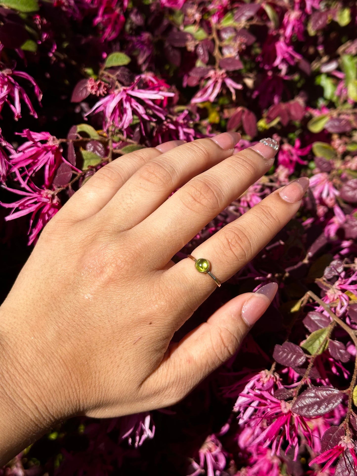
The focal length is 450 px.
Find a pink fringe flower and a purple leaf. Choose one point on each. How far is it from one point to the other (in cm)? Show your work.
Pink fringe flower: at (130, 103), depth ≈ 22.6 cm
Purple leaf: at (317, 401), depth ≈ 19.6 cm
Offset across the image ≈ 16.1 cm
Depth offset = 22.6 − 19.6 = 3.0 cm
Total distance = √(offset across the image² + depth offset²) = √(16.1² + 3.0²) = 16.4 cm
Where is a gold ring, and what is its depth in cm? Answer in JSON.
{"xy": [204, 267], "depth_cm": 19.4}
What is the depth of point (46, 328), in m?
0.189
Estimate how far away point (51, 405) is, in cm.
18.7
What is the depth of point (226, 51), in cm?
28.2
